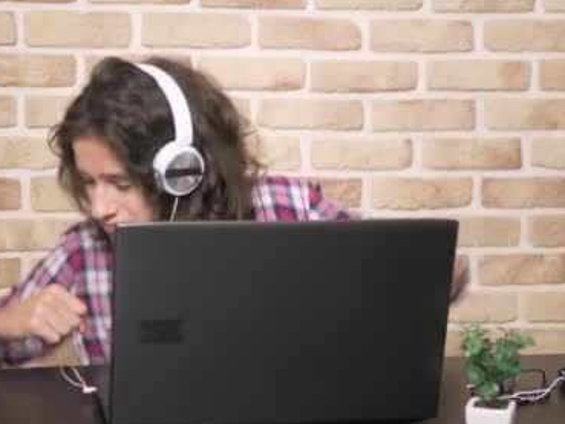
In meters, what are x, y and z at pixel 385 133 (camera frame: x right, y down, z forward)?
(0.21, -0.16, 2.19)

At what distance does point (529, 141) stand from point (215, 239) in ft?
4.33

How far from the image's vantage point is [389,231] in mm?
1098

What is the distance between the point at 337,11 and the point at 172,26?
34 centimetres

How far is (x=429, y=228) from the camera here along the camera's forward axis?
43.7 inches

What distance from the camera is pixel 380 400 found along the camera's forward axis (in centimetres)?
114

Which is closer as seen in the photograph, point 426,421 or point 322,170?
point 426,421

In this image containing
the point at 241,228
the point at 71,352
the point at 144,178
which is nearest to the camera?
the point at 241,228

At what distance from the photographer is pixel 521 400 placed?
1317 mm

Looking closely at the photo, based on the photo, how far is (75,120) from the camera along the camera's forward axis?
5.94 feet

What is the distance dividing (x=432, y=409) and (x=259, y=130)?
109cm

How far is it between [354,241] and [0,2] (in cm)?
127

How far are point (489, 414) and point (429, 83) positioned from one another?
1198 mm

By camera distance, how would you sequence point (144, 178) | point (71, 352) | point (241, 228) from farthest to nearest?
point (71, 352) → point (144, 178) → point (241, 228)

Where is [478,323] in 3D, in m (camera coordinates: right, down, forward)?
(0.42, 0.24, 2.25)

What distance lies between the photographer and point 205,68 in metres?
2.14

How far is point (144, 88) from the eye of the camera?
1.79 meters

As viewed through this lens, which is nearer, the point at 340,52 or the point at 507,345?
the point at 507,345

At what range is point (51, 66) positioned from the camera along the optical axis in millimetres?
2108

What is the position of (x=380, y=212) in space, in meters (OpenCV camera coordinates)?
(0.21, 0.00, 2.19)

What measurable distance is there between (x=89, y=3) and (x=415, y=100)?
2.27ft

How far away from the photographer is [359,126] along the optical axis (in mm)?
2178

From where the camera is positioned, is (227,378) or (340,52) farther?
(340,52)
